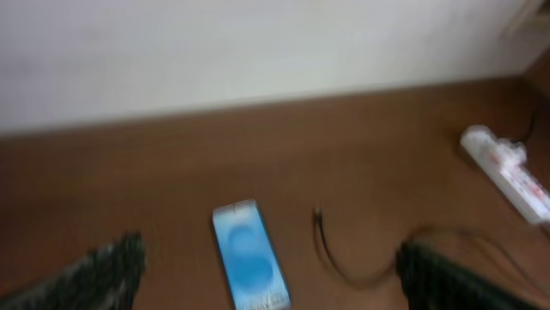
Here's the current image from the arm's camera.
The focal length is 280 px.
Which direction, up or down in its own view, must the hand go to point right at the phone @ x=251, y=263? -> To be aimed dead at the phone @ x=251, y=263, I should move in my camera view down.
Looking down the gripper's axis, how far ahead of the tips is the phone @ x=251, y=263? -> The fingertips would draw level with the phone @ x=251, y=263 after a forward move of 228mm.
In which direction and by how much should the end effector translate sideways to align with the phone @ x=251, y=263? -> Lining my fingers up with the phone @ x=251, y=263 takes a sideways move of 36mm left.
